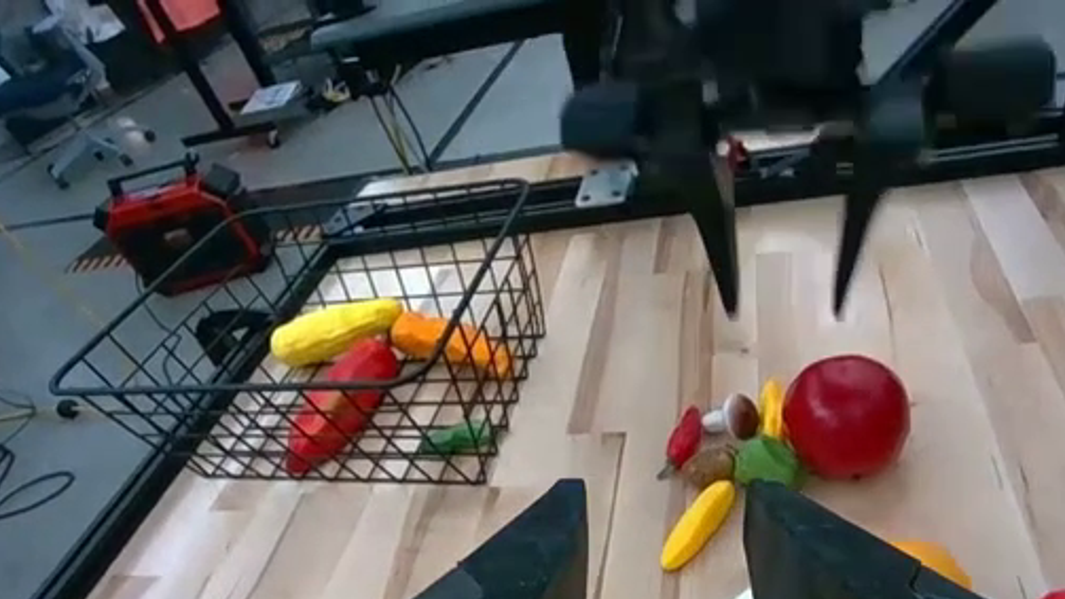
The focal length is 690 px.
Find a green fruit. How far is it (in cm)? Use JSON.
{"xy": [765, 458], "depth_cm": 38.9}
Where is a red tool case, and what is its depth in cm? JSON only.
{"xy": [159, 221], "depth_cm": 251.2}
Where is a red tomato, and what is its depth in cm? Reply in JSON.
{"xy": [845, 403], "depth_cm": 36.8}
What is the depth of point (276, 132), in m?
3.692
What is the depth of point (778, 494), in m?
0.099
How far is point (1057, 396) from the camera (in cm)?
40.4
